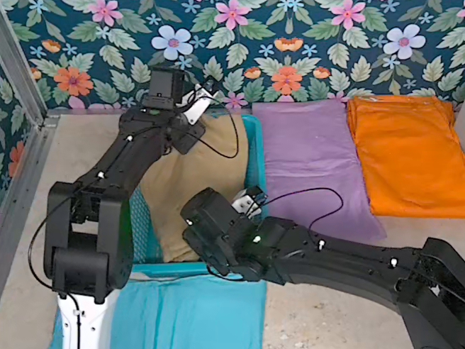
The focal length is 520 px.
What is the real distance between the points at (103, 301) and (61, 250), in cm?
7.9
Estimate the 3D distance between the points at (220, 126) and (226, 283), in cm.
30.9
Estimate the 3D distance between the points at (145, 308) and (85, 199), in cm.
33.7
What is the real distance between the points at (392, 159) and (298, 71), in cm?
29.1
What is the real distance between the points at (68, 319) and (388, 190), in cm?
65.8
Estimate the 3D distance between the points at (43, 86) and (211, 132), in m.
0.45
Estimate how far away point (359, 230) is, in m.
1.02
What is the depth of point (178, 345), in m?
0.86
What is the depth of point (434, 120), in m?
1.18
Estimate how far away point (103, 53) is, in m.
1.14
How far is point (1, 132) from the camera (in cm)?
113.1
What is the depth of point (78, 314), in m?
0.63
